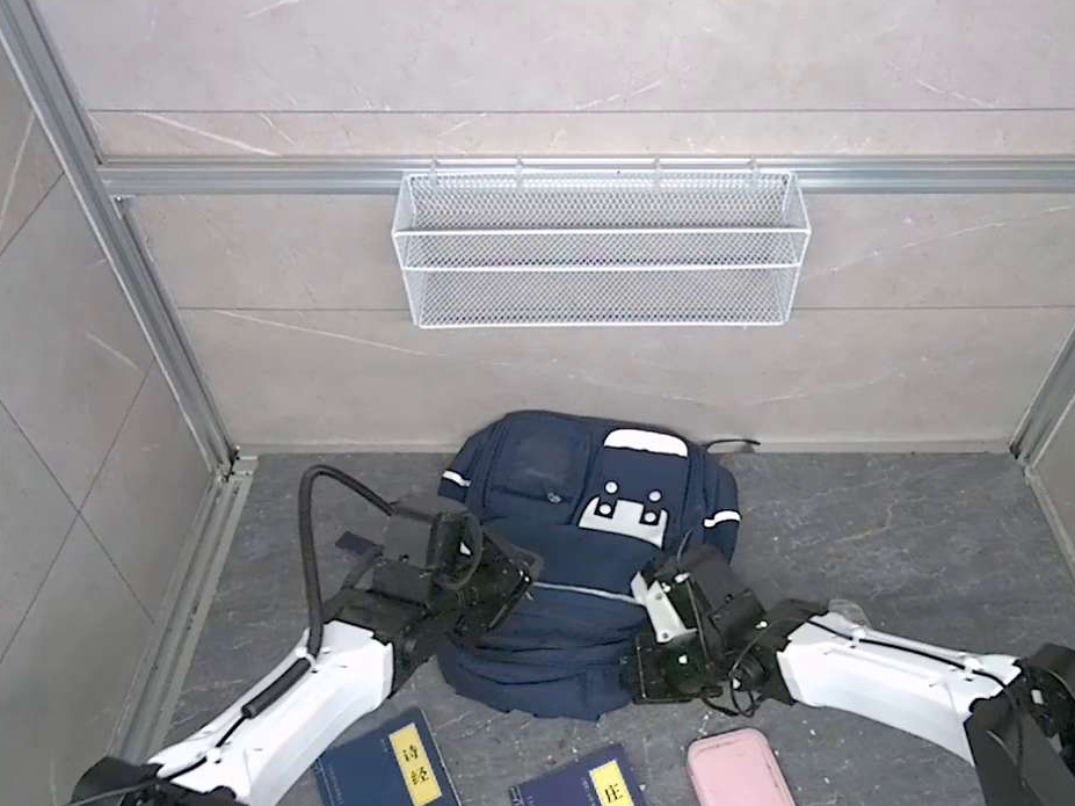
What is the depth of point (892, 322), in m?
1.11
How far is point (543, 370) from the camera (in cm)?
116.5
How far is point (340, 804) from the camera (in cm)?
89.1
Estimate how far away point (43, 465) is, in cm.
87.4
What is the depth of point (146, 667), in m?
1.06
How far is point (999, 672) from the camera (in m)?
0.54
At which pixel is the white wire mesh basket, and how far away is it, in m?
(477, 248), 0.915 m
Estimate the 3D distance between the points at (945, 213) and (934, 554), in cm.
42.6
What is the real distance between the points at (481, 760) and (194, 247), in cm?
70.0
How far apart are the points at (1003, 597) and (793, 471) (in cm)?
31.8
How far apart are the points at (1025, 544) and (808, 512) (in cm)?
28.9
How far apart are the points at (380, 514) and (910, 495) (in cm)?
73.9
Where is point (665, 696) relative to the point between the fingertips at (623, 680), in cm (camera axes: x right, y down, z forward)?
3.7, -0.2, -9.9
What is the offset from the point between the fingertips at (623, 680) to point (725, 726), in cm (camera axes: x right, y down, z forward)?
11.6, 5.8, 2.9
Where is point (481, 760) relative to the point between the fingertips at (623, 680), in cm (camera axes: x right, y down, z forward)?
-15.5, 8.9, 0.3
